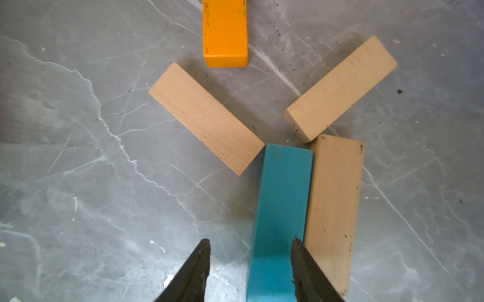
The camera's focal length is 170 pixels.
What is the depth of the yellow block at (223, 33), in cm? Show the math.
Real span ≈ 2.7 cm
Edges: (203, 33), (247, 33)
Span in the image = 247 − 203 = 44 px
Depth = focal length × real span ÷ span in the image = 170 × 2.7 ÷ 44 = 10.4 cm
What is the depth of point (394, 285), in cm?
11.7
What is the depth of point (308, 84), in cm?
12.5
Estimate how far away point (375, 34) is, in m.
0.13
